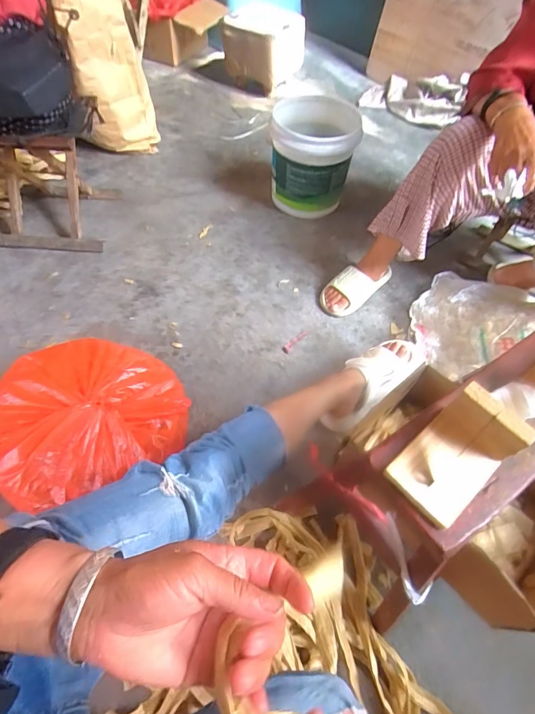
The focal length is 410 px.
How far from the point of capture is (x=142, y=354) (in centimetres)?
90.0

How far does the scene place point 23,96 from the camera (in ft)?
2.828

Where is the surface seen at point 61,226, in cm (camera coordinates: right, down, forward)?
(-64.3, -40.7, 129.4)

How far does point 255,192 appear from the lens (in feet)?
4.787

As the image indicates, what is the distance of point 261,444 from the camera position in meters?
0.663

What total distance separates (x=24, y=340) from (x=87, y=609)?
962 mm

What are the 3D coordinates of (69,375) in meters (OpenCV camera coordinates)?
(-0.388, 0.037, 0.815)

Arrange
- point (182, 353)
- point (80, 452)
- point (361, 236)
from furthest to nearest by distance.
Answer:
1. point (361, 236)
2. point (182, 353)
3. point (80, 452)

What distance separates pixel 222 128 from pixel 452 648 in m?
1.839

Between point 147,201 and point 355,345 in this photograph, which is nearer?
point 355,345

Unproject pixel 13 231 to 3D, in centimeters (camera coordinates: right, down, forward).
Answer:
(-74.6, -36.9, 121.8)

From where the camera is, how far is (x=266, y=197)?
1.447 metres

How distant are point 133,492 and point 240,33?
6.614 ft

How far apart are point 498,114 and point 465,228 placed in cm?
65.1

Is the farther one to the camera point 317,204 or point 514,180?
point 317,204

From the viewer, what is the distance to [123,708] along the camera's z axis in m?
0.636

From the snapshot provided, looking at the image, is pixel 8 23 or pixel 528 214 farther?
pixel 528 214

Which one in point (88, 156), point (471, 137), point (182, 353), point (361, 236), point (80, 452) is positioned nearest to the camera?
point (80, 452)

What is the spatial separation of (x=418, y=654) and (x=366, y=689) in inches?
4.37

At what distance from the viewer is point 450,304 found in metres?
1.089

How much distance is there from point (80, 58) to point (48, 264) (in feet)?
2.121

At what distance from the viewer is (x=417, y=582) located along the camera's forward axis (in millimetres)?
553

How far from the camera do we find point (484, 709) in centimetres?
66.1
